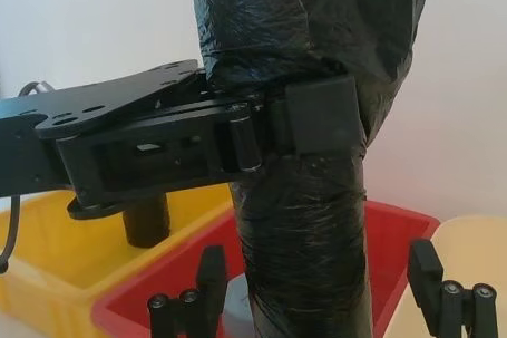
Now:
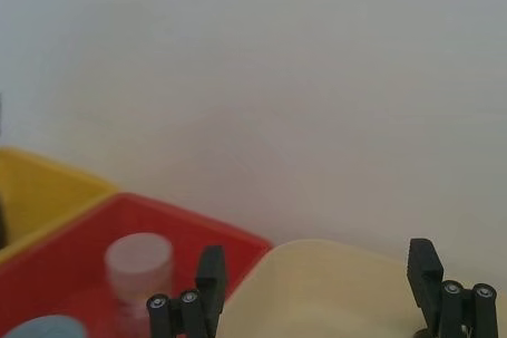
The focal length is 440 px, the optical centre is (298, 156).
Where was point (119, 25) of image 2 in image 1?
hidden
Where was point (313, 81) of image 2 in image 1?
[496, 63]
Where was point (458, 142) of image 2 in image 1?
out of view
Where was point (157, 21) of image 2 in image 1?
hidden
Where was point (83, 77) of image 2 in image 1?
hidden
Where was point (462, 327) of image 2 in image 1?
on the gripper
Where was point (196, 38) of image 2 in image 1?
hidden
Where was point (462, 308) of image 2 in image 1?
on the gripper
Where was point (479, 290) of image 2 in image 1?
on the gripper
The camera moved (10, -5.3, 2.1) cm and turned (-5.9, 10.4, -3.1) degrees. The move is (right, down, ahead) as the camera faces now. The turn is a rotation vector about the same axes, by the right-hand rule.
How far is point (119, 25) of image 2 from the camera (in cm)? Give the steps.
Same point in image 1: hidden, so can't triangulate
Estimated depth ≈ 44.9 cm
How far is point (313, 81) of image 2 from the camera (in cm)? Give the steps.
Same point in image 1: (496, 63)
Lens distortion: small
Corrected for the turn = (496, 63) rotated by (5.9, -10.4, 3.1) degrees = (416, 30)
Disparity in x = 416 − 313 = 103 px
Pixels from centre = 416 − 298 = 118 px
Depth = (focal length × move right − pixels from centre × move ahead) ÷ disparity = (440 × 10 − 118 × 2.1) ÷ 103 = (4400 − 247.8) ÷ 103 = 4152.2 ÷ 103 = 40.3 cm
